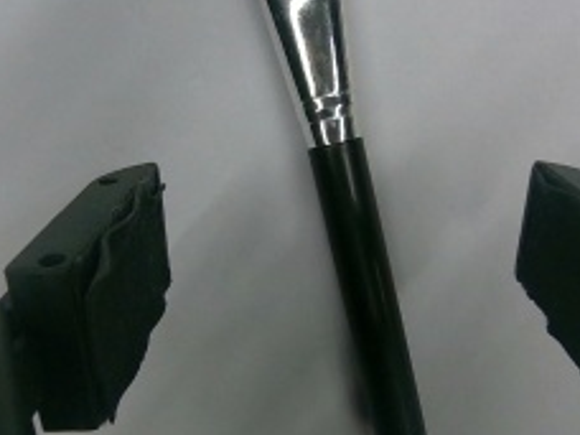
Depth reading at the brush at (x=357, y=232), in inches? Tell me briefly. The brush at (x=357, y=232) sits 4.7 in from the camera.
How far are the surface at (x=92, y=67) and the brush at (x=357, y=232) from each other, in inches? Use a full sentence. The distance of the surface at (x=92, y=67) from the brush at (x=357, y=232) is about 2.7 in.
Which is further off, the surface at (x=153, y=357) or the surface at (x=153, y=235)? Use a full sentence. Between the surface at (x=153, y=357) and the surface at (x=153, y=235), the object deeper in the scene is the surface at (x=153, y=357).
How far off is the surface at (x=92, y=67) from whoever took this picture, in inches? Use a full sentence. The image puts the surface at (x=92, y=67) at a depth of 4.8 in.
